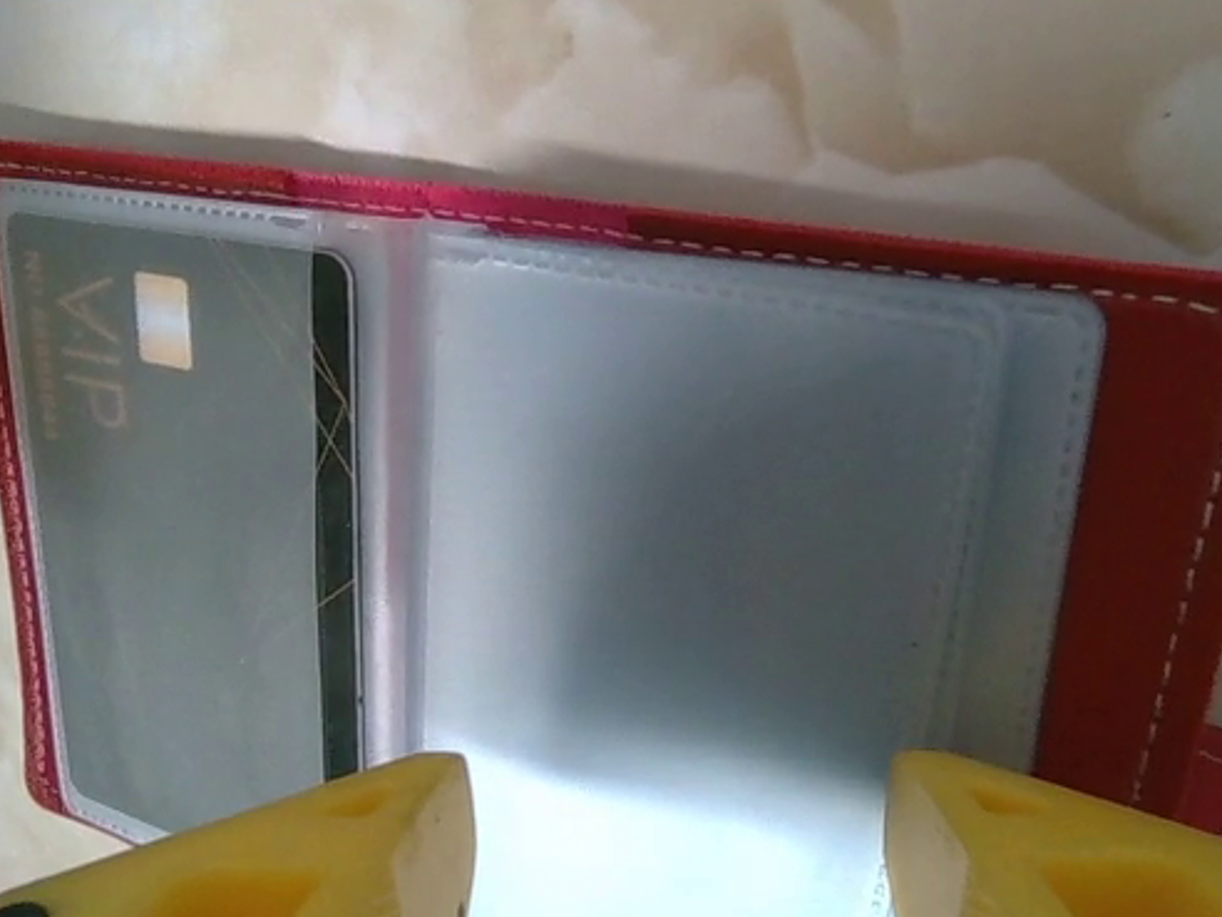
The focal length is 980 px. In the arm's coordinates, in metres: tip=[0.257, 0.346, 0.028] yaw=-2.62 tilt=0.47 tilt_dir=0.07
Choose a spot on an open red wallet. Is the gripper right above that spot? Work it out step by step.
Open red wallet: at (1158, 520)
Spot straight below the gripper: (732, 728)
Error right in the image ≈ 0.038 m
Error up in the image ≈ 0.029 m
Image right, in the arm's axes = (cos(yaw), sin(yaw)) = (cos(-2.62), sin(-2.62)) = (-0.867, -0.498)
Image up, in the arm's axes = (-sin(yaw), cos(yaw)) = (0.498, -0.867)
Move = error right × image right + error up × image up = 0.038 × (-0.867, -0.498) + 0.029 × (0.498, -0.867) = (-0.019, -0.044) m
Target = tip + move = (0.257, 0.346) + (-0.019, -0.044) = (0.238, 0.302) m
Distance to move = √((-0.019)² + (-0.044)²) = 0.048 m
Lined up (within 0.02 m)? 0.048 ≥ 0.02, so no
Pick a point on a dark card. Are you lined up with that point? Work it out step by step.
Dark card: at (177, 570)
Spot straight below the gripper: (732, 728)
Error right in the image ≈ -0.077 m
Error up in the image ≈ 0.007 m
Image right, in the arm's axes = (cos(yaw), sin(yaw)) = (cos(-2.62), sin(-2.62)) = (-0.867, -0.498)
Image up, in the arm's axes = (-sin(yaw), cos(yaw)) = (0.498, -0.867)
Move = error right × image right + error up × image up = -0.077 × (-0.867, -0.498) + 0.007 × (0.498, -0.867) = (0.070, 0.032) m
Target = tip + move = (0.257, 0.346) + (0.070, 0.032) = (0.327, 0.378) m
Distance to move = √(0.070² + 0.032²) = 0.077 m
Lined up (within 0.02 m)? 0.077 ≥ 0.02, so no
